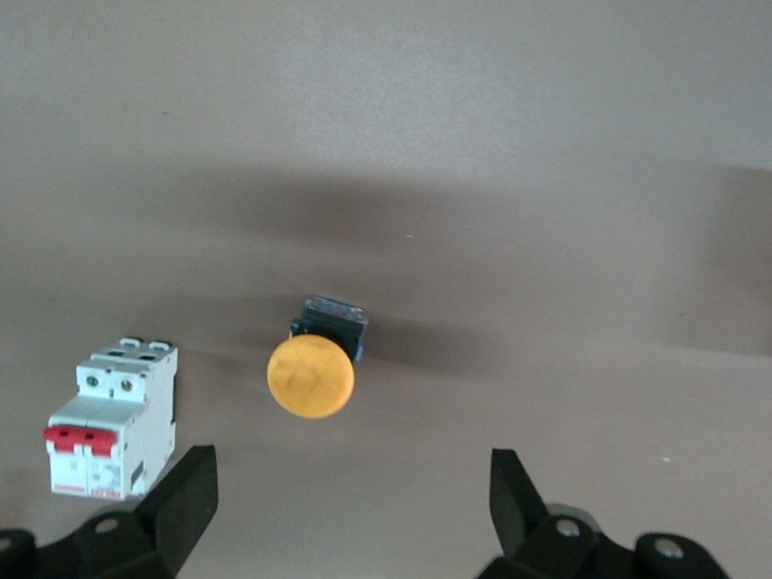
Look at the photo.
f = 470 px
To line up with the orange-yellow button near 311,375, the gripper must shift left.
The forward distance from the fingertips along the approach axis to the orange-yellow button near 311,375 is 4cm.
